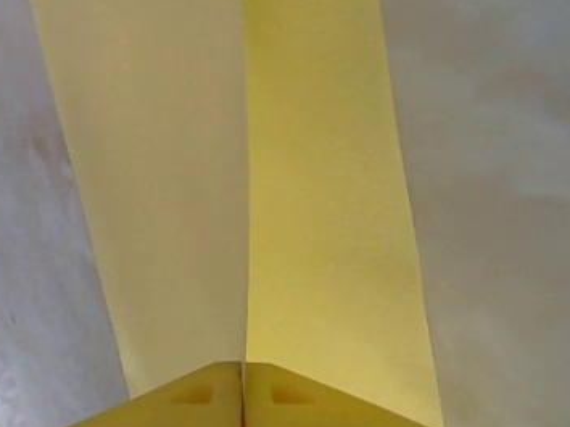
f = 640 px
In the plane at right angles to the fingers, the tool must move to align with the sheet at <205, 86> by 0.5 centimeters to the left and 4.1 centimeters up.
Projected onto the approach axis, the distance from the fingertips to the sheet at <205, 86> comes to 1.9 centimeters.
